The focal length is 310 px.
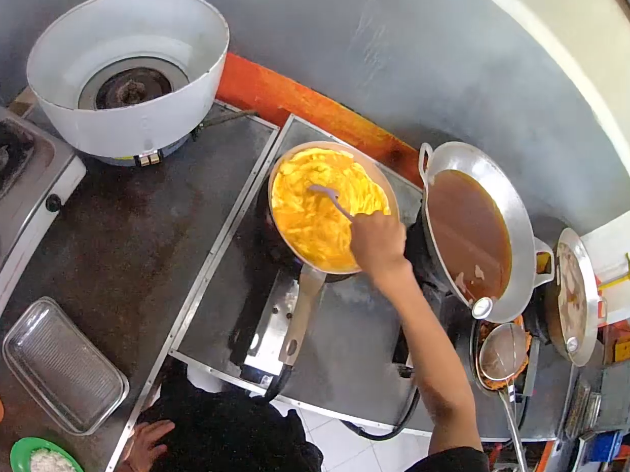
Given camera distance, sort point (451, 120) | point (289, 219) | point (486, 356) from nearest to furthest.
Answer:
point (289, 219)
point (486, 356)
point (451, 120)

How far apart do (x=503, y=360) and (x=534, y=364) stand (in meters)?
0.409

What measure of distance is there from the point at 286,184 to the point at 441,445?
56.7 centimetres

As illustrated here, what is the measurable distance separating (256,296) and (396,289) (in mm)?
410

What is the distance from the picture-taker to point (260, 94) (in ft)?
3.573

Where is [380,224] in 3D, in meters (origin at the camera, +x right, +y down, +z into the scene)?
(0.097, -0.015, 0.456)

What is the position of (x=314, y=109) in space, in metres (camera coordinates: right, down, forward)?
(0.008, -0.445, 1.046)

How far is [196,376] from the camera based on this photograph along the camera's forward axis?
62.3 centimetres

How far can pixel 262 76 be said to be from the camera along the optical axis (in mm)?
1014

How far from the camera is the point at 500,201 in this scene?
0.880 m

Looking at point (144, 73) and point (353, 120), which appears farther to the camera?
point (353, 120)

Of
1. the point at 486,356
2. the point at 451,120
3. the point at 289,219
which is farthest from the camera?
the point at 451,120

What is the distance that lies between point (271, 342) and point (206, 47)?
79.5 cm

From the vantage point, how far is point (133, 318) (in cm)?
61.2

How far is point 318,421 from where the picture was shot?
1.433 metres

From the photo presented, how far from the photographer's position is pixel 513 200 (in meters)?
0.865

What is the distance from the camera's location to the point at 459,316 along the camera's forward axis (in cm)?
85.0

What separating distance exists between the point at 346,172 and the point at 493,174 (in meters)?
0.517

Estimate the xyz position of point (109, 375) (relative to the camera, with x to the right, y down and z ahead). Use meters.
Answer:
(-0.430, 0.320, 0.525)

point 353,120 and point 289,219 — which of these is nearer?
point 289,219

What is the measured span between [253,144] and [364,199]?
0.384 meters

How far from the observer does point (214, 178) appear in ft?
2.621
